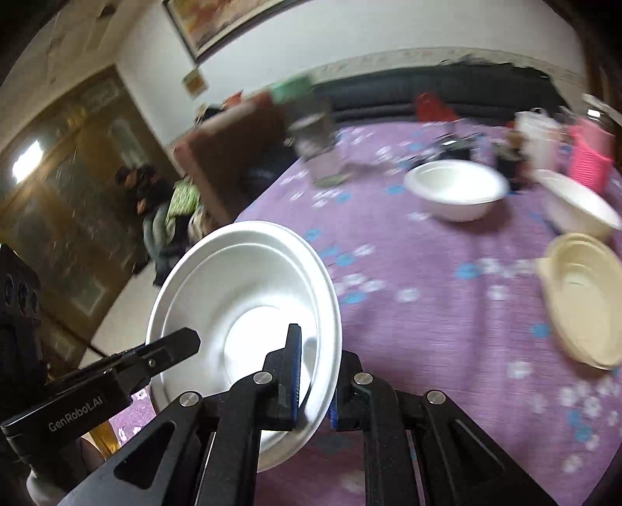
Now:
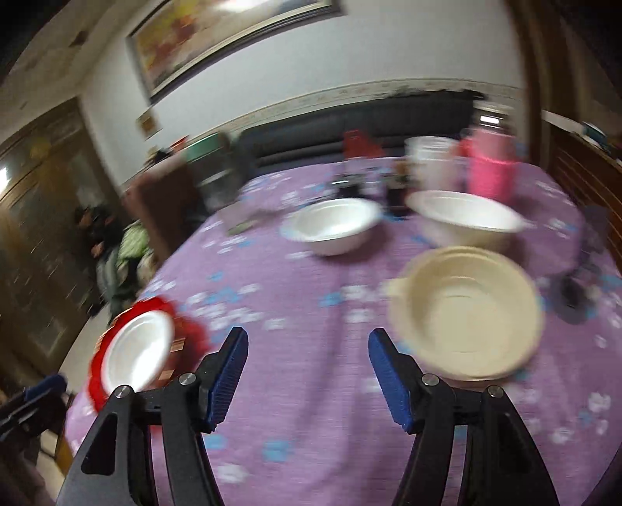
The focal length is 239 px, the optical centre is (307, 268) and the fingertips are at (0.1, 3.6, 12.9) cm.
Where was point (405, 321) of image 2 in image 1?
[556, 304]
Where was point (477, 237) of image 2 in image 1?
[592, 228]
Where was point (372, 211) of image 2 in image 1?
[499, 180]
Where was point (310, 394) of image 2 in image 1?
[459, 380]
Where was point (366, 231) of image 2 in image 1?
[496, 201]
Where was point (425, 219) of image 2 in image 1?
[551, 199]
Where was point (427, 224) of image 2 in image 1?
[549, 204]
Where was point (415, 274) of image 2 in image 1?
[553, 256]
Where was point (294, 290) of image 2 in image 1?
[418, 256]
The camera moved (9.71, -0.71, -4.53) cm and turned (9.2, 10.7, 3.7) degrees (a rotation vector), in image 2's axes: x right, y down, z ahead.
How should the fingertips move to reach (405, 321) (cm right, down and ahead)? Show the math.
Same point in image 1: (556, 304)
Lens distortion: too large to triangulate
Estimated depth: about 18.6 cm
Right of the camera: about 8.3 cm
Down from the camera: about 4.4 cm
From the fingertips = (right, down, depth) - fingertips = (8.3, 4.4, 18.6) - (0.1, 3.6, 12.9) = (8.2, 0.8, 5.7) cm
Would closing now pinch that exact spot? no
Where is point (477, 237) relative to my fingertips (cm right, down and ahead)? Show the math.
Same point in image 1: (592, 228)
Lens distortion: too large to triangulate
Estimated depth: about 20.5 cm
Right of the camera: about 18.0 cm
Down from the camera: about -3.3 cm
From the fingertips = (right, down, depth) - fingertips = (18.0, -3.3, 20.5) - (0.1, 3.6, 12.9) = (17.9, -6.9, 7.6) cm
Would closing now pinch that exact spot? no
